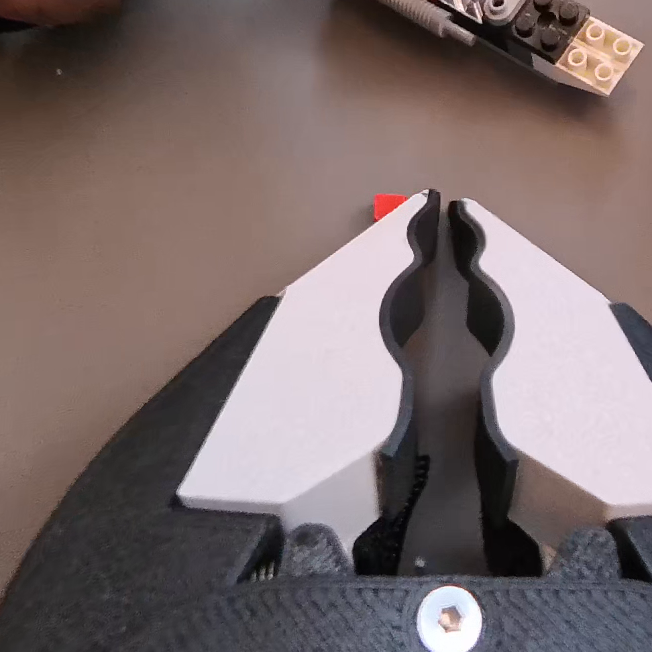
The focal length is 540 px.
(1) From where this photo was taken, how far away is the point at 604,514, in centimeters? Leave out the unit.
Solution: 6.2
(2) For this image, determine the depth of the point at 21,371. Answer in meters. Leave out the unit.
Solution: 0.222
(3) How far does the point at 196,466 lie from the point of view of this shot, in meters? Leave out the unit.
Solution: 0.076
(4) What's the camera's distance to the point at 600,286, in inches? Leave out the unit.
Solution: 5.1
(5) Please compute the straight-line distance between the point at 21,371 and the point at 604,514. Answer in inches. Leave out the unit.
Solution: 8.2
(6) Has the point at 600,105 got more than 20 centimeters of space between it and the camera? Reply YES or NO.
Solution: NO
